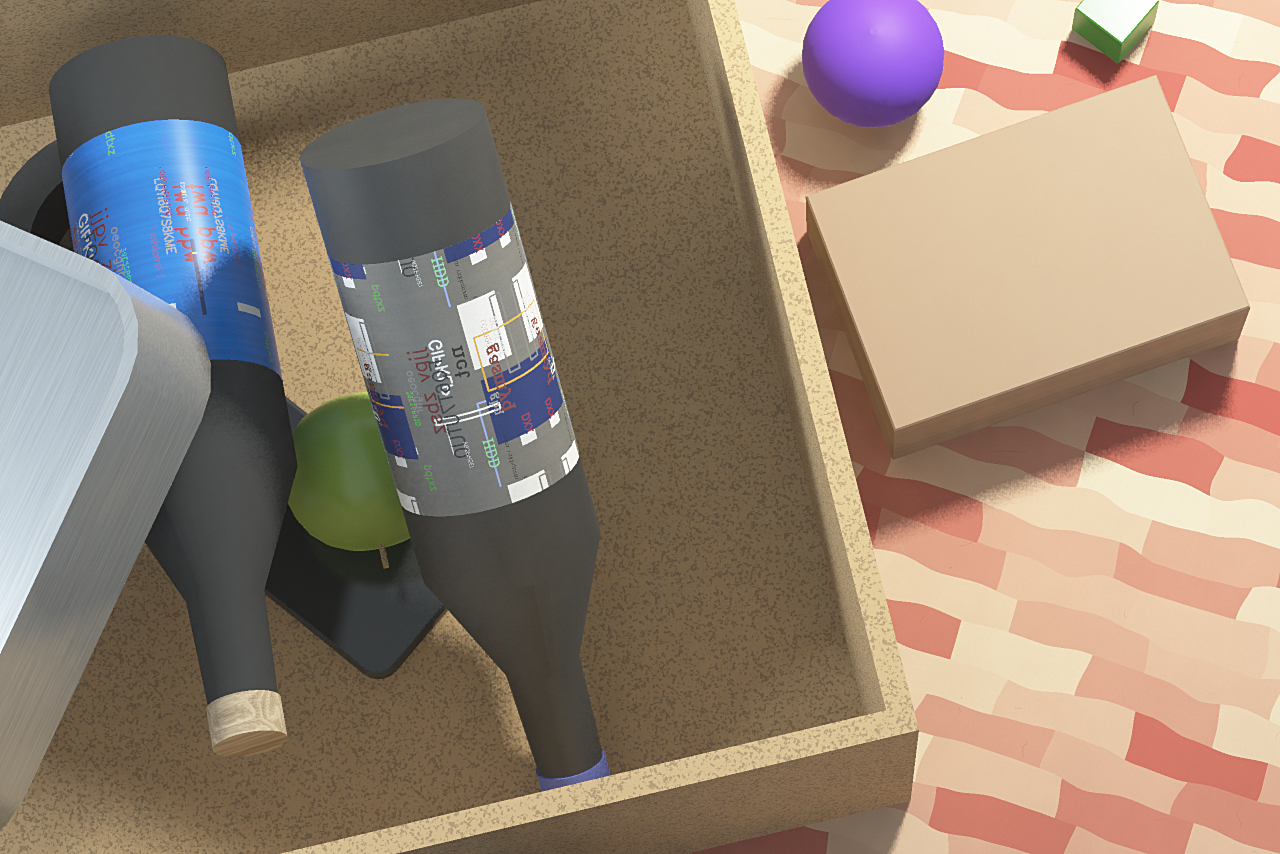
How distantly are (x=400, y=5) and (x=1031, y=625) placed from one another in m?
0.388

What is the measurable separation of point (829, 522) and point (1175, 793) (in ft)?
0.662

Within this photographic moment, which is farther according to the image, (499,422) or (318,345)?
(318,345)

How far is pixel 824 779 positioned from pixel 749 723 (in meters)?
0.117

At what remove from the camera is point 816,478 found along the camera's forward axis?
1597 mm

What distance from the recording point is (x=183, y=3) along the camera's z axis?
5.433ft

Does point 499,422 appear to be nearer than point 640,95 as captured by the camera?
Yes

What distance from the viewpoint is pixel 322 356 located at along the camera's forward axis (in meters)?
1.709

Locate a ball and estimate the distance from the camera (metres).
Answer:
(872, 60), 1.672 metres

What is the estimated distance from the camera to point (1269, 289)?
1699mm

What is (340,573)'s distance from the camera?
1.676 metres

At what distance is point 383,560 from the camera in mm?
1639

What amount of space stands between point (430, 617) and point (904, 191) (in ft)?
0.897

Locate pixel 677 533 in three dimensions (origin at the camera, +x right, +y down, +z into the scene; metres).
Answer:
(0.016, 0.046, 1.682)

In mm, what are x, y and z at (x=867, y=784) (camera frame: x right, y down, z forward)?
(93, 146, 1583)

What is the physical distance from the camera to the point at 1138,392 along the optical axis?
169.1cm

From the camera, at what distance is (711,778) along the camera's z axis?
4.873 ft
